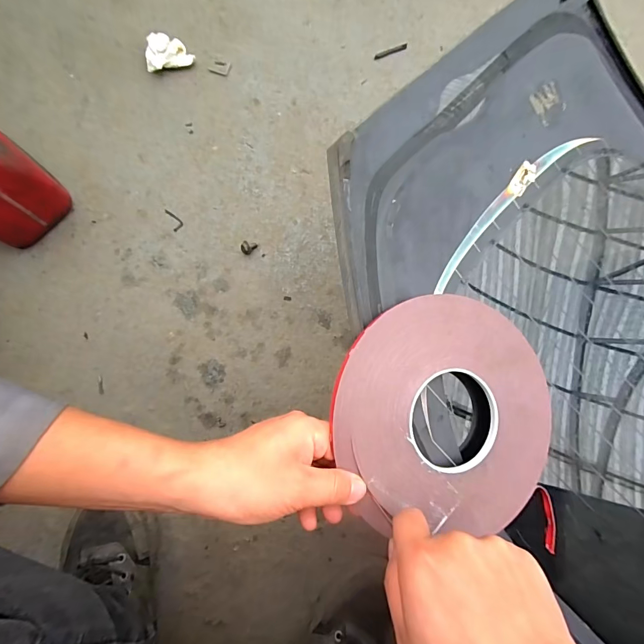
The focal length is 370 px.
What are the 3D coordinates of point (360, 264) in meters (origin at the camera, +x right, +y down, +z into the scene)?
(0.030, -0.045, 0.293)

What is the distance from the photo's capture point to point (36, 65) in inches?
21.97

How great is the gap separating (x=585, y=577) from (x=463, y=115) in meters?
0.411

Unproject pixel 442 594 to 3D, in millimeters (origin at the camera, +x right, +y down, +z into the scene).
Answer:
(62, 139, 190)

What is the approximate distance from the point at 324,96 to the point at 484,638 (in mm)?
667

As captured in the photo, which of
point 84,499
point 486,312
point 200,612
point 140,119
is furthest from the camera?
point 140,119

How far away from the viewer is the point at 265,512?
0.227 meters

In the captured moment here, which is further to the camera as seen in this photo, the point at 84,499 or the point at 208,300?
the point at 208,300

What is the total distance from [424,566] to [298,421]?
0.362 feet

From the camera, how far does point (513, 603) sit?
185 mm

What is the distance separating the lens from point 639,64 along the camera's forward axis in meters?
0.698

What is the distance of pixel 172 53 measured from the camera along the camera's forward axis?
56.3 centimetres

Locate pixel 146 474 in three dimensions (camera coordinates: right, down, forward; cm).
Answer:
(-10.0, 8.7, 21.3)

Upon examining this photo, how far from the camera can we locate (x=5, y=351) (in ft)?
1.680

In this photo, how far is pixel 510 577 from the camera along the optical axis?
195mm

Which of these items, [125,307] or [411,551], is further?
[125,307]

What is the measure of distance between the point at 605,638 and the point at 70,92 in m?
0.909

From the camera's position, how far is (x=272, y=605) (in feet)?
1.621

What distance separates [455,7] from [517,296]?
1.997 ft

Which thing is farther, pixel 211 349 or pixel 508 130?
pixel 211 349

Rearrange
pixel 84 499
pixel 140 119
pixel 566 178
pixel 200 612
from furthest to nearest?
pixel 140 119 > pixel 200 612 > pixel 566 178 > pixel 84 499

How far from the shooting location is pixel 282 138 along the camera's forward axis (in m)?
0.584

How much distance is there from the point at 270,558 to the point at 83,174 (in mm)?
596
